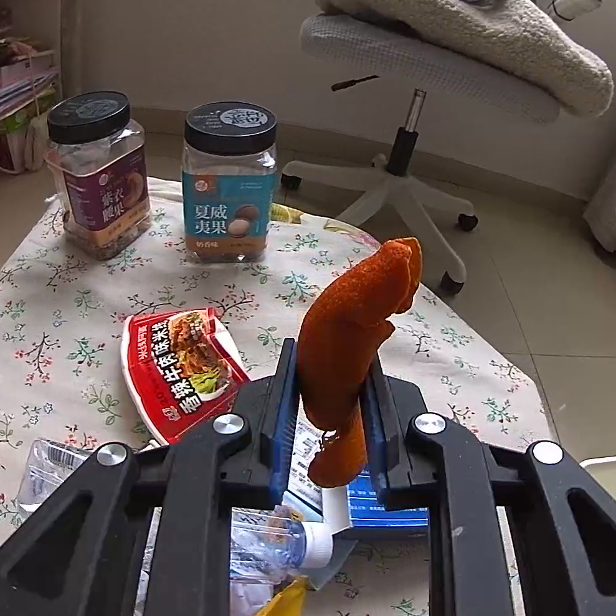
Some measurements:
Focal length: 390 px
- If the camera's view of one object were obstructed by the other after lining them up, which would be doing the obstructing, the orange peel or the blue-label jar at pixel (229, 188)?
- The orange peel
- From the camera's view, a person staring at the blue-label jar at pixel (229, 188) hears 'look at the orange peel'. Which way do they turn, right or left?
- Right
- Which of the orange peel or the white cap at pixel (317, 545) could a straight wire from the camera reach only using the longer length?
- The white cap
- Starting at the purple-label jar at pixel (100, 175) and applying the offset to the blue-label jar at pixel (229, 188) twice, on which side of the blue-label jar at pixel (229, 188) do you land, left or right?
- Right
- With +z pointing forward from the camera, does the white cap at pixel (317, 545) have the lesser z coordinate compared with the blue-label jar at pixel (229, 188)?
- Yes
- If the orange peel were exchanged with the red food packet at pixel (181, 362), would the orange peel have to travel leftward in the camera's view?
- Yes
